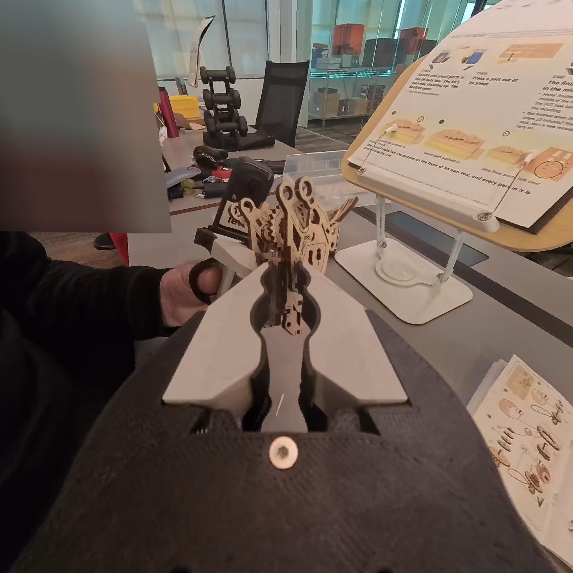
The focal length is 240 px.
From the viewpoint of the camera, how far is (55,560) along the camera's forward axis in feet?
0.12

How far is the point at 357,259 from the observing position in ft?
1.67

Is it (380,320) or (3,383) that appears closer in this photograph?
(380,320)

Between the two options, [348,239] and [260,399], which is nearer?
[260,399]

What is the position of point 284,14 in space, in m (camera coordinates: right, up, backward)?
(-0.037, 4.463, -3.949)

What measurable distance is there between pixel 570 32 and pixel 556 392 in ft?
1.44

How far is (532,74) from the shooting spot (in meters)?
0.30

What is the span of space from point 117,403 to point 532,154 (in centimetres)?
42.7

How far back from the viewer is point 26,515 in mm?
191

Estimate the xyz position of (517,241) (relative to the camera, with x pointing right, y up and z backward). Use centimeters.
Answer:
(26.0, 5.0, -27.0)

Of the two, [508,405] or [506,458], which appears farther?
[508,405]

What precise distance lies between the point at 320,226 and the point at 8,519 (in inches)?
12.49

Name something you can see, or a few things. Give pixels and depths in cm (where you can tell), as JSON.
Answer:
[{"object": "white stand", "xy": [403, 279], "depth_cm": 45.2}, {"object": "clear box", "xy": [313, 167]}, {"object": "model", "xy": [297, 235], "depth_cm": 15.2}]

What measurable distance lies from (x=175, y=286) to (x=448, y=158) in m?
0.40

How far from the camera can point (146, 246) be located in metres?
0.55

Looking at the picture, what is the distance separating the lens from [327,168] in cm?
80.0

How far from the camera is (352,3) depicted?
403.9cm

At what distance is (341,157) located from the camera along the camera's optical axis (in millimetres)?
787
